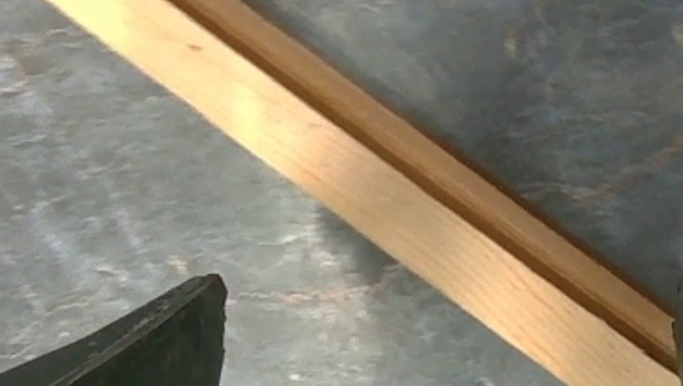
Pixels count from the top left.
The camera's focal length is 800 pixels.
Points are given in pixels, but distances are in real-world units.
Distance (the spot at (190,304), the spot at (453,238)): 5 centimeters
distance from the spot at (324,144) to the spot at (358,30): 3 centimeters
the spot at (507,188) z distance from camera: 16 centimeters
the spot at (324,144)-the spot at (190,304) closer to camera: The spot at (190,304)
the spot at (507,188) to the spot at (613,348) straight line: 4 centimeters
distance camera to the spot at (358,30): 17 centimeters
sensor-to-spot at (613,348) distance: 15 centimeters
